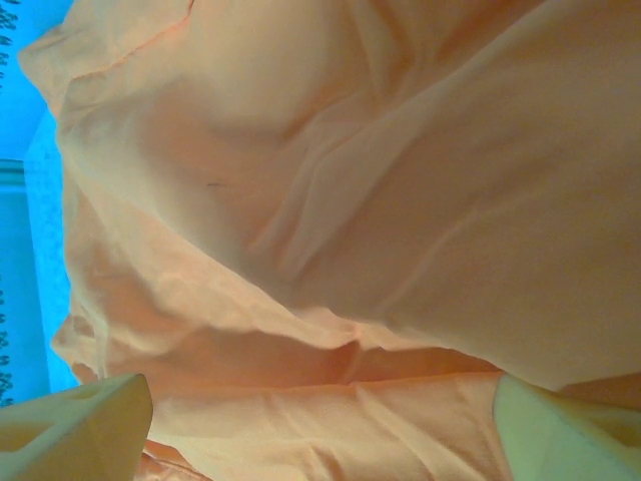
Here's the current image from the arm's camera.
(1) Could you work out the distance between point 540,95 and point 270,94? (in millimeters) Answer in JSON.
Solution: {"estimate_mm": 97}
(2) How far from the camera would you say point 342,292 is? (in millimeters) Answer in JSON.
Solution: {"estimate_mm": 119}
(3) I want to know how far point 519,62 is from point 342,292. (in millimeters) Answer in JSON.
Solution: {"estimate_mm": 75}
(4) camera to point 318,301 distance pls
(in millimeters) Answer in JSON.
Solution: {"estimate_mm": 125}
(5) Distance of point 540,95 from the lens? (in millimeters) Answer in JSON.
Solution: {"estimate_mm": 88}
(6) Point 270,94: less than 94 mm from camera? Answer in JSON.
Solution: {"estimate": false}
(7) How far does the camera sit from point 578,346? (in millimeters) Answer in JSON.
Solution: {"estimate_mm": 82}
